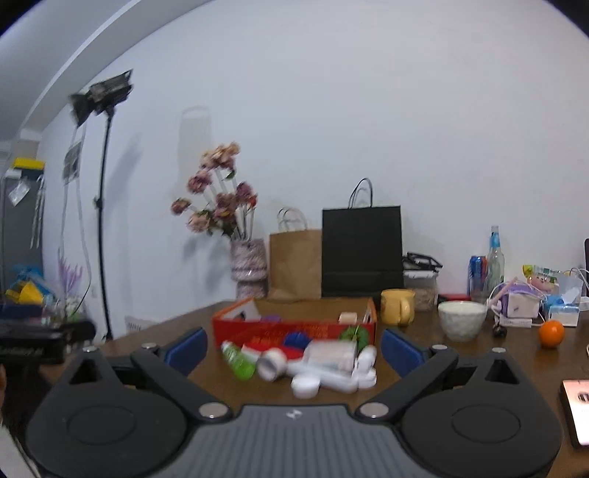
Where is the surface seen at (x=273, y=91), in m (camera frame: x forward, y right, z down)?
(0.981, -0.094, -0.729)

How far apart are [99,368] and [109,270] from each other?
1738 mm

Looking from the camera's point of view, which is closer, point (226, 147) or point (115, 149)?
point (226, 147)

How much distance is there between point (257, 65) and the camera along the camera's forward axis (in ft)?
3.26

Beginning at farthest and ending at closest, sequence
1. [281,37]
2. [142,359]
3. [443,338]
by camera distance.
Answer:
[281,37]
[443,338]
[142,359]

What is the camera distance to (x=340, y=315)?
2.337 feet

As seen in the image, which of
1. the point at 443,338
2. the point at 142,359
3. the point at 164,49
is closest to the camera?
the point at 142,359

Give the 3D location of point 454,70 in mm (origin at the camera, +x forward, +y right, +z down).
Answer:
(725, 618, -758)

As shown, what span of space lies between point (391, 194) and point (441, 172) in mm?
201

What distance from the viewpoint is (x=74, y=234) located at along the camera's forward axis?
5.157ft

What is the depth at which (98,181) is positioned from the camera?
141.8 centimetres

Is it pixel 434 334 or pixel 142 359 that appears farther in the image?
pixel 434 334

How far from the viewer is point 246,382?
1.335 feet

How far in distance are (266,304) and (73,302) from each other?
67.08 inches

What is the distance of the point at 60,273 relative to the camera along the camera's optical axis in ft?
5.57

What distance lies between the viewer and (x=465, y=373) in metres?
0.07

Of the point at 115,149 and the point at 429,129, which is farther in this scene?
the point at 115,149

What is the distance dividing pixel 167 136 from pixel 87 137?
1.04 metres

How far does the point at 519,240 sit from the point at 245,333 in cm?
93.8

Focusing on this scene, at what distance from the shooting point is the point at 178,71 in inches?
45.05

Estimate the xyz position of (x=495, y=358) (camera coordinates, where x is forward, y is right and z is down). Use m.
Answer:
(0.071, 0.068, 0.032)

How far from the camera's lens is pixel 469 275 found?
0.80 meters

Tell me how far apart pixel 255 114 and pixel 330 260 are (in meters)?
0.69
